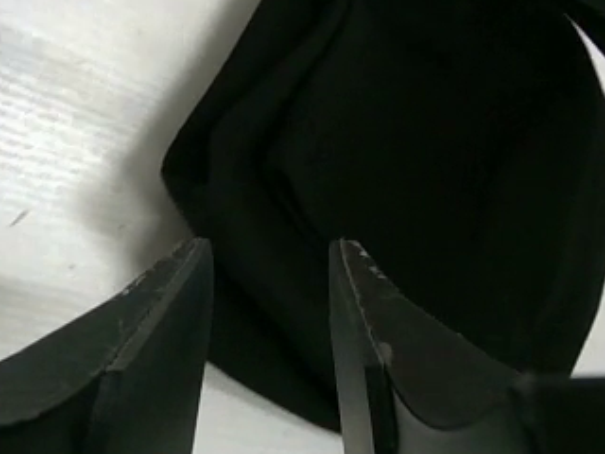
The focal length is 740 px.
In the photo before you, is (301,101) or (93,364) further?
(301,101)

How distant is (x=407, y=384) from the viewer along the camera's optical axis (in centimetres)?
7.6

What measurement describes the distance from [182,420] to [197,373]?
18 mm

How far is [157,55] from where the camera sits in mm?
211

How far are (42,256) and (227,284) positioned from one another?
0.051 meters

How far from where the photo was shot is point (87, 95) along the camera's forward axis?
19.7cm

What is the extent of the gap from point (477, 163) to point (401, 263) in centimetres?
5.6

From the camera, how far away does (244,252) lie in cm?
20.3

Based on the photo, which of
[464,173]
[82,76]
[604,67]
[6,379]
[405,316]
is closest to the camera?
[6,379]

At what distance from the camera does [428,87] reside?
0.855 feet

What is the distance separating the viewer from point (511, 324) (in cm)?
28.7

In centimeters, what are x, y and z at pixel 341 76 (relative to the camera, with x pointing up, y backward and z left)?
(4.7, -22.9, -1.2)

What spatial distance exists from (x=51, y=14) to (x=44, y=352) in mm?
127

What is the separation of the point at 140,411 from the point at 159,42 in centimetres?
14.4

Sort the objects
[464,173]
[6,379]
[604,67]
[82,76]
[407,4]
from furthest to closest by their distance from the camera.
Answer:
[604,67]
[464,173]
[407,4]
[82,76]
[6,379]

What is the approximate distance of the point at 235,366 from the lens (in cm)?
22.3

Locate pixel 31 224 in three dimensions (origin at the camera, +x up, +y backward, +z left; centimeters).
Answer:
(0.1, -18.6, 6.9)

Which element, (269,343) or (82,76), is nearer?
(82,76)

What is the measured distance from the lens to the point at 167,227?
215mm

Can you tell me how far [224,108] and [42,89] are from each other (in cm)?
5.0

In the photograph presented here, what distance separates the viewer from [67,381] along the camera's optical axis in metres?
0.079

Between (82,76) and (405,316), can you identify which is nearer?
(405,316)

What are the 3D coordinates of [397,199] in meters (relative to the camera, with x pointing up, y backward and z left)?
(0.009, -0.249, -0.032)
